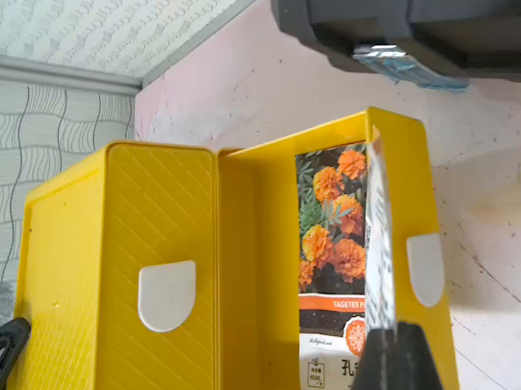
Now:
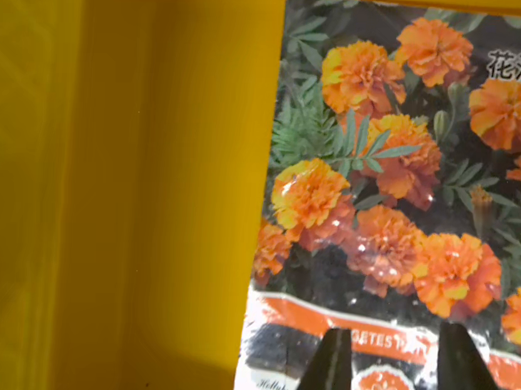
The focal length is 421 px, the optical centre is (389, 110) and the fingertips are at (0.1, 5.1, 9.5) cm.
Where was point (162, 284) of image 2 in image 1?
[266, 305]
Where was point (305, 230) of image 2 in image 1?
[317, 259]
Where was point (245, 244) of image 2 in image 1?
[295, 274]
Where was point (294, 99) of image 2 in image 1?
[305, 200]
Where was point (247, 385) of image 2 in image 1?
[304, 343]
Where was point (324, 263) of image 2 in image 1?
[326, 272]
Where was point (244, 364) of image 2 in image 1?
[302, 333]
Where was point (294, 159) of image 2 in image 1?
[308, 227]
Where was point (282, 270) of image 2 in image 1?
[311, 281]
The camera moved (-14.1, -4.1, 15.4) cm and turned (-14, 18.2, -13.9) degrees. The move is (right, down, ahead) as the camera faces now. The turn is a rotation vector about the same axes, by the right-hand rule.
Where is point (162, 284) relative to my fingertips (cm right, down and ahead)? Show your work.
Same point in image 1: (266, 305)
Lens distortion: small, but non-square pixels can throw off triangulation
Depth: about 17.4 cm
Right of the camera: about -9.4 cm
Down from the camera: about 6.7 cm
From the fingertips = (right, down, depth) - fingertips = (-9.4, 6.7, 17.4) - (0.1, 5.1, 9.5) = (-9.5, 1.6, 7.9) cm
Is that point where the fingertips would close? no
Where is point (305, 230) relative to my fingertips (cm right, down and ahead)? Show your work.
Same point in image 1: (317, 259)
Lens distortion: small
With the camera's turn undone = (317, 259) rotated by (14, -18.2, 13.9) degrees = (150, 122)
Shift in x = 150 - 305 = -155 px
Pixels from centre = 150 - 389 = -239 px
Depth = (focal length * move right - pixels from centre * move ahead) / shift = (421 * (-14.1) - (-239) * 15.4) / (-155) = (-5936.1 - (-3680.6)) / (-155) = -2255.5 / (-155) = 14.6 cm
Right of the camera: about -2.9 cm
Down from the camera: about 3.9 cm
From the fingertips = (right, down, depth) - fingertips = (-2.9, 3.9, 14.6) - (0.1, 5.1, 9.5) = (-3.0, -1.2, 5.1) cm
Is that point where the fingertips would close? no
